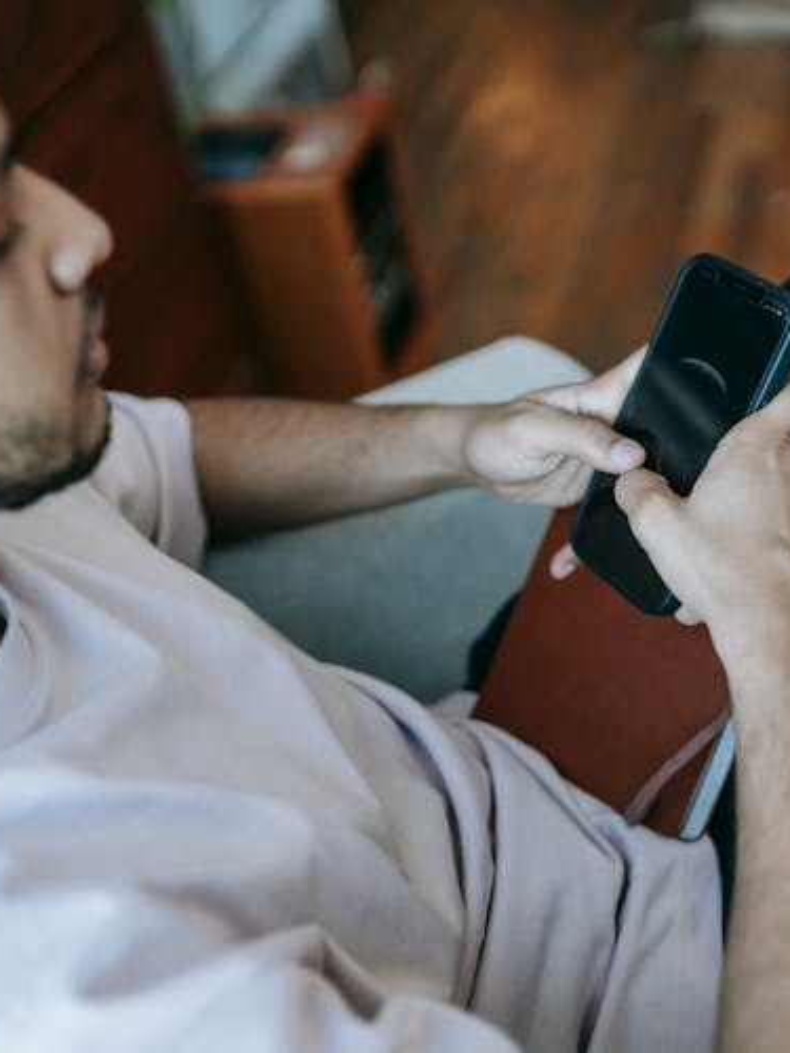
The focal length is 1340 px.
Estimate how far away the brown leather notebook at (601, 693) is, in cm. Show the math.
Endpoints: (512, 607), (714, 747)
Physical size ~ 17.2 cm
Size in pixels = sqrt((714 - 512)**2 + (747 - 607)**2) = 246 px
Depth = focal length * physical size / size in pixels = 1340 * 17.2 / 246 = 93.7 cm
